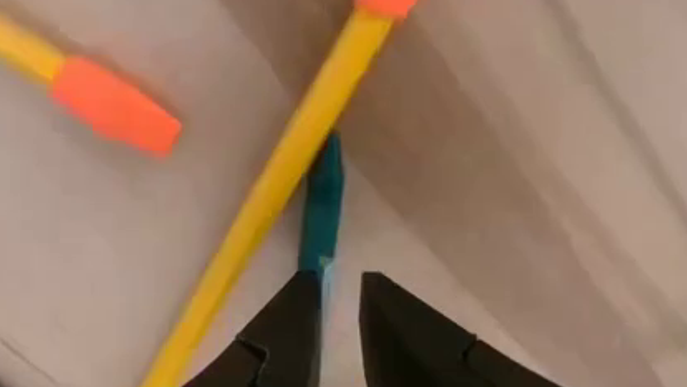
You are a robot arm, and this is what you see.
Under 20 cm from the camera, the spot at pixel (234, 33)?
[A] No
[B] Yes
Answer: B
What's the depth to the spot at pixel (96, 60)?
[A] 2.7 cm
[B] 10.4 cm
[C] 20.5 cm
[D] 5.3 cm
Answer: B
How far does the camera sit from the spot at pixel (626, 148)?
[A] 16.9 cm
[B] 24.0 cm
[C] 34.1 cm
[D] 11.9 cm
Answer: D
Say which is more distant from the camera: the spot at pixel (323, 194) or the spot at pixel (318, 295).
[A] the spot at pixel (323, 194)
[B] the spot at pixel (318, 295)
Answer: A
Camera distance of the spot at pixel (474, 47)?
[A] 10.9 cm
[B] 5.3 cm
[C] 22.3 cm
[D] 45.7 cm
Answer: A
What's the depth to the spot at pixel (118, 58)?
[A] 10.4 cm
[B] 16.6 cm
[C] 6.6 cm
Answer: A
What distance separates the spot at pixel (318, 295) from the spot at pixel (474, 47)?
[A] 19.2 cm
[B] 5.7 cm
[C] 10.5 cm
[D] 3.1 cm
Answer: B
